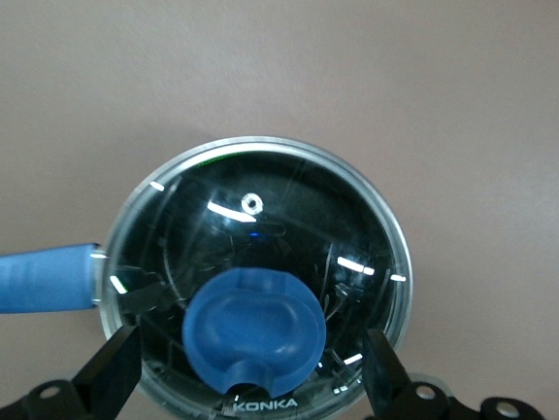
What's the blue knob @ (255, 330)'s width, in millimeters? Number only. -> 64
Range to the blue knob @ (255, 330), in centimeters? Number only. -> 16.4
